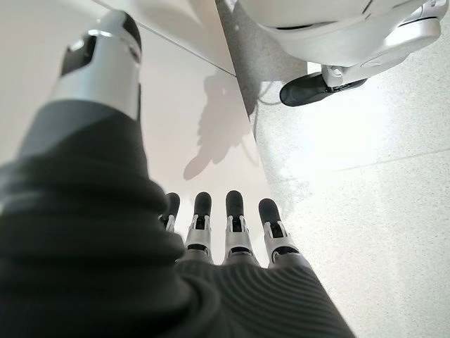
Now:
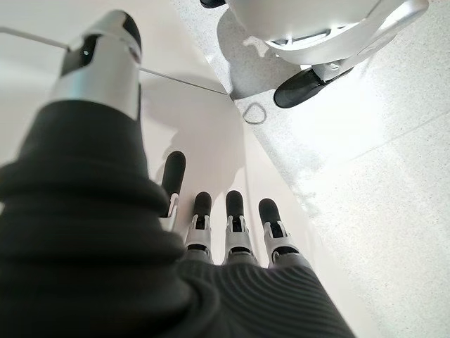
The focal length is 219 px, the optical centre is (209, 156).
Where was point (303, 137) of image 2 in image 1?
[296, 139]
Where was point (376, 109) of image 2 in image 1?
[372, 130]
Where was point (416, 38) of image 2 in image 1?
[433, 71]
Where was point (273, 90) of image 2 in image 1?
[281, 84]
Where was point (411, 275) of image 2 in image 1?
[354, 289]
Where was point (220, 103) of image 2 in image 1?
[225, 86]
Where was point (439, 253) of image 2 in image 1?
[385, 277]
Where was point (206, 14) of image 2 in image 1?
out of view
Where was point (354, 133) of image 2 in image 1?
[344, 147]
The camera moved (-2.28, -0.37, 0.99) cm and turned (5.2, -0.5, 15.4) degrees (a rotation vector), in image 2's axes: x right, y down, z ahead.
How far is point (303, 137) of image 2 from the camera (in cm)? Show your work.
Match in image 1: (296, 139)
Lens distortion: small
Without the rotation = (296, 139) rotated by (-5.2, 0.5, -15.4) degrees = (293, 136)
Disparity in x = 293 - 303 = -10 px
Pixels from centre = 293 - 209 = 84 px
Depth = (focal length * move right - pixels from centre * move ahead) / disparity = (219 * (-2.28) - 84 * 0.99) / (-10) = (-499.32 - 83.16) / (-10) = -582.48 / (-10) = 58.2 cm
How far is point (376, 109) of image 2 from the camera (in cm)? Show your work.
Match in image 1: (372, 130)
Lens distortion: too large to triangulate
Estimated depth: about 51.8 cm
